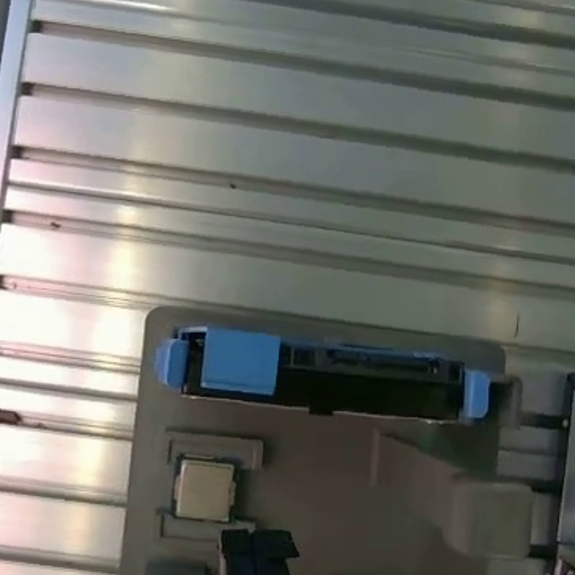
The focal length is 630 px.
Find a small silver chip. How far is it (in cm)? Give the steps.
Location: (207, 482)
Edges: (175, 487), (234, 493)
Size in pixels = √((234 − 175)² + (493 − 487)²) = 59 px
Actual size ≈ 3.4 cm
Depth = focal length × actual size / size in pixels = 630 × 3.4 / 59 = 36.3 cm
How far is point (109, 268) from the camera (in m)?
0.38
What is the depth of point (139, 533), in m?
0.36
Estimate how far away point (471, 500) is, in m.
0.23
